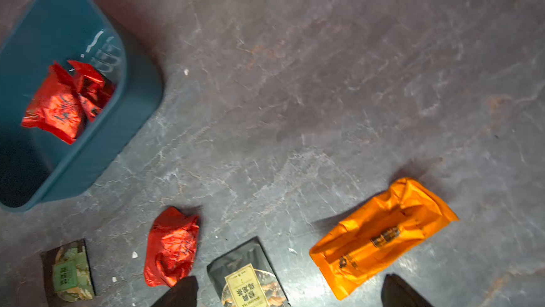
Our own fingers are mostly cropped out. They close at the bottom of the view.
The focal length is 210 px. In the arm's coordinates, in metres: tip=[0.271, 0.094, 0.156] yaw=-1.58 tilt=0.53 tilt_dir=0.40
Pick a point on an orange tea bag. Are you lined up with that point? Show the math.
Orange tea bag: pixel (404, 215)
Spot straight below the gripper: (317, 220)
Offset right in the picture ≈ 0.084 m
Offset up in the picture ≈ 0.013 m
Picture right, in the arm's axes = (cos(yaw), sin(yaw)) = (cos(-1.58), sin(-1.58)) = (-0.009, -1.000)
Picture up, in the arm's axes = (-sin(yaw), cos(yaw)) = (1.000, -0.009)
Move = offset right × picture right + offset up × picture up = 0.084 × (-0.009, -1.000) + 0.013 × (1.000, -0.009) = (0.012, -0.084) m
New position = tip + move = (0.271, 0.094) + (0.012, -0.084) = (0.283, 0.010) m
Length of the move = √(0.012² + (-0.084)²) = 0.085 m
Lined up (within 0.02 m)? 0.085 ≥ 0.02, so no
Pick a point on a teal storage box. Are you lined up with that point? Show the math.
Teal storage box: pixel (41, 169)
Spot straight below the gripper: (317, 220)
Offset right in the picture ≈ -0.395 m
Offset up in the picture ≈ 0.050 m
Picture right, in the arm's axes = (cos(yaw), sin(yaw)) = (cos(-1.58), sin(-1.58)) = (-0.009, -1.000)
Picture up, in the arm's axes = (-sin(yaw), cos(yaw)) = (1.000, -0.009)
Move = offset right × picture right + offset up × picture up = -0.395 × (-0.009, -1.000) + 0.050 × (1.000, -0.009) = (0.054, 0.395) m
New position = tip + move = (0.271, 0.094) + (0.054, 0.395) = (0.325, 0.489) m
Length of the move = √(0.054² + 0.395²) = 0.399 m
Lined up (within 0.02 m)? 0.399 ≥ 0.02, so no
